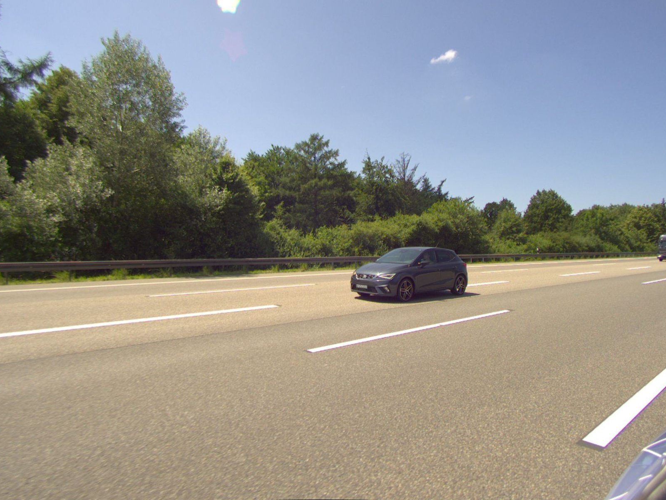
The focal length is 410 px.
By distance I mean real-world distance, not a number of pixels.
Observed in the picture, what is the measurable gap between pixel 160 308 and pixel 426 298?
22.9ft

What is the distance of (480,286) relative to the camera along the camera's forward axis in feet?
49.2

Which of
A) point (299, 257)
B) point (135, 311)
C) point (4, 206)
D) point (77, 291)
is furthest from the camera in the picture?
point (299, 257)

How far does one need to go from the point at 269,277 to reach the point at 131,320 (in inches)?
408

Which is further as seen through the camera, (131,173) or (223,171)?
(223,171)

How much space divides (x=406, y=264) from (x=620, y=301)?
19.2ft

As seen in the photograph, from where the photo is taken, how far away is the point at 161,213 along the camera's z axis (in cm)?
2393

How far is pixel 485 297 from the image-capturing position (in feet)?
39.3

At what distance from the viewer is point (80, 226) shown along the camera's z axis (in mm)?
20256

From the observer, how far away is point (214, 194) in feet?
79.7

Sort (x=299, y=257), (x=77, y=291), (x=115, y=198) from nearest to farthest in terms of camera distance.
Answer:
1. (x=77, y=291)
2. (x=115, y=198)
3. (x=299, y=257)

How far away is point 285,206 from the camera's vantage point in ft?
193

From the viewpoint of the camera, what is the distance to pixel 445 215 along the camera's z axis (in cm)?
4084

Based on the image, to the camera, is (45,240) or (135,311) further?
(45,240)

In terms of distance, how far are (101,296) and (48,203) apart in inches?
478

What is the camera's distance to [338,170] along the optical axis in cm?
6356

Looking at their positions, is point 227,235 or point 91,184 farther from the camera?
point 227,235

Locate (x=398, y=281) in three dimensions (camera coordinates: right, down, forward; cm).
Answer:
(172, 78, 1093)

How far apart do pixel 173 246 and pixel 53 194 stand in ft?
19.9

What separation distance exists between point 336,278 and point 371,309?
323 inches

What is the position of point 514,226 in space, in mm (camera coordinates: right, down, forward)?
(23778, -2912, 54762)

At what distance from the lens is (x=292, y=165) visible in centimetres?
5080

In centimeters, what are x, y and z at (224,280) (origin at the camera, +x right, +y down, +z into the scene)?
(-442, 118, 1676)
